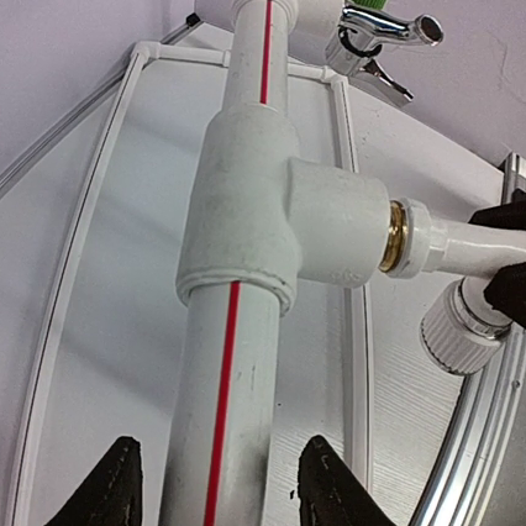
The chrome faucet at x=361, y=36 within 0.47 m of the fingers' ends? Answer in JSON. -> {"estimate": true}
